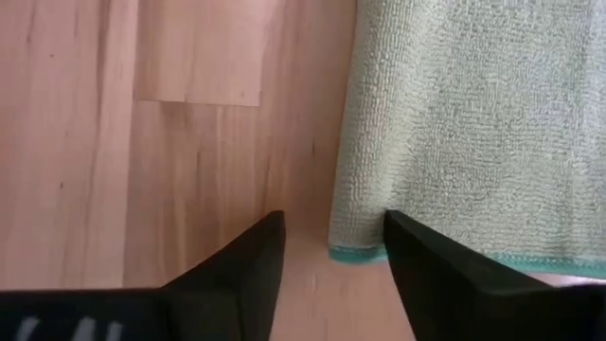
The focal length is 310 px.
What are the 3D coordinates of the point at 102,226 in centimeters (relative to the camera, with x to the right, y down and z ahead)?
(-6.9, 1.8, 10.2)

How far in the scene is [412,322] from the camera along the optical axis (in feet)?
0.29

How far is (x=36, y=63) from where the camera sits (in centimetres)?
10.0

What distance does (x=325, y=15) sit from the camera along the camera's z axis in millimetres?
110

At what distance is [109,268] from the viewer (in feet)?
0.34

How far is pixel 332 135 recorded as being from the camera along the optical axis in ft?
0.35

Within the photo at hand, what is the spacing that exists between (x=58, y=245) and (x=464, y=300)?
121 millimetres

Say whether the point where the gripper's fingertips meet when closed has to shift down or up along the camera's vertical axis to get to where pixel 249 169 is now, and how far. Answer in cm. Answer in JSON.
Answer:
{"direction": "up", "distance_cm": 2.0}

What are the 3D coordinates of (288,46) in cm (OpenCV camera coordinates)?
(-0.7, -4.4, 10.9)

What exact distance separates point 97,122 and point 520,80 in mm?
148

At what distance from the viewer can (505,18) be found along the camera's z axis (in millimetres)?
108

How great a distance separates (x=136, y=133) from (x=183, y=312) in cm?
8.3

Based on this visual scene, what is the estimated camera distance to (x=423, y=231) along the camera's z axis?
0.09 meters

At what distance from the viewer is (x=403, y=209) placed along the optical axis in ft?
0.34

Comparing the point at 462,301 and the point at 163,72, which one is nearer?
the point at 462,301

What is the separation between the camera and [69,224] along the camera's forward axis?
0.10 meters

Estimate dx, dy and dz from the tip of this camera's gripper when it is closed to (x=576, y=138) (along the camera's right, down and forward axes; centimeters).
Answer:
(8.7, -3.1, 0.2)

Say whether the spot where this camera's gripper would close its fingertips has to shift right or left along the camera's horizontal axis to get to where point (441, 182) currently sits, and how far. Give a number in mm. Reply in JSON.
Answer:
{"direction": "right", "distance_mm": 35}

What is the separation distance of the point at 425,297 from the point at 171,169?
88mm

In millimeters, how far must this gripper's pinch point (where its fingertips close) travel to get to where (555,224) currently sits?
79

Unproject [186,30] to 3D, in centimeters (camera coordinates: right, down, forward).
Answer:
(-4.3, -4.9, 10.5)

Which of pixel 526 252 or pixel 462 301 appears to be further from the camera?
pixel 526 252

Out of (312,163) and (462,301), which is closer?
(462,301)

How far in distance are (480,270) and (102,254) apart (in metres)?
0.11

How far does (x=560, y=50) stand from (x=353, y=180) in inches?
3.58
